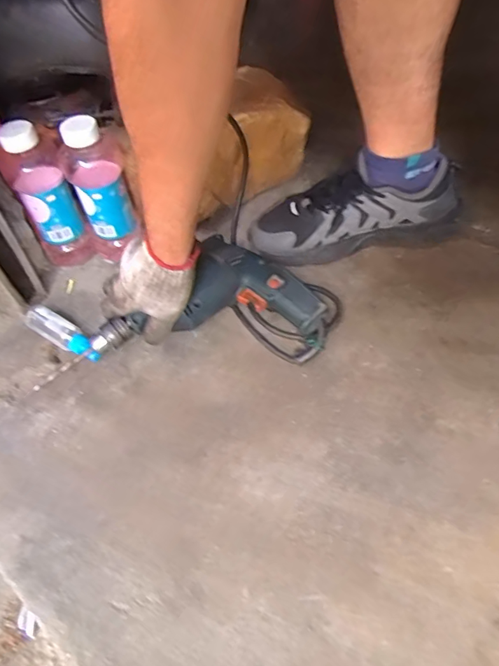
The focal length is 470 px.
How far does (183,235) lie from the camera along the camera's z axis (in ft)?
1.429

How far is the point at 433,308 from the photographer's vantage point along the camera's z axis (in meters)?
0.579

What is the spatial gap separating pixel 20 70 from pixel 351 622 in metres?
0.633

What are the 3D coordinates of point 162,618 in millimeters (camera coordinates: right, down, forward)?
(-74, 242, 398)

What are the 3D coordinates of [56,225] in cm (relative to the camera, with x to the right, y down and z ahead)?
(-25.6, -14.2, 62.2)

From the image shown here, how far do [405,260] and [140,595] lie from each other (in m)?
0.502

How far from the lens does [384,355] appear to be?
1.773 feet

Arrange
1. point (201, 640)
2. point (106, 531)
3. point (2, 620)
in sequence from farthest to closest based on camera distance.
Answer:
point (2, 620) > point (106, 531) > point (201, 640)

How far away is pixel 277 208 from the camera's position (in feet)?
2.115

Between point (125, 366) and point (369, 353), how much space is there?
291 mm

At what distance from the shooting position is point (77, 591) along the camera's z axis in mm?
419

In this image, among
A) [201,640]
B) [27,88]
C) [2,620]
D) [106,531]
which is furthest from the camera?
[27,88]

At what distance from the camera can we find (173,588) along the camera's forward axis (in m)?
0.412

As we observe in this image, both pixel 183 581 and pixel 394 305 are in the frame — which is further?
pixel 394 305

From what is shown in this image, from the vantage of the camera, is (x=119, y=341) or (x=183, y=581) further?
(x=119, y=341)

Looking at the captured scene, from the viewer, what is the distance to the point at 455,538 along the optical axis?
417mm

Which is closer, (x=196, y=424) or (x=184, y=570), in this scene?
(x=184, y=570)

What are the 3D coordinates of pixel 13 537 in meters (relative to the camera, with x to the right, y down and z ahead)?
(-0.227, 0.197, 0.452)

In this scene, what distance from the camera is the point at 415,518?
1.409 feet

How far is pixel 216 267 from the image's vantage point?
1.818 feet

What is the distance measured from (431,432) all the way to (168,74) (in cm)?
40.1

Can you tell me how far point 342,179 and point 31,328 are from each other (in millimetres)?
441

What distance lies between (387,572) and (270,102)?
0.587 meters
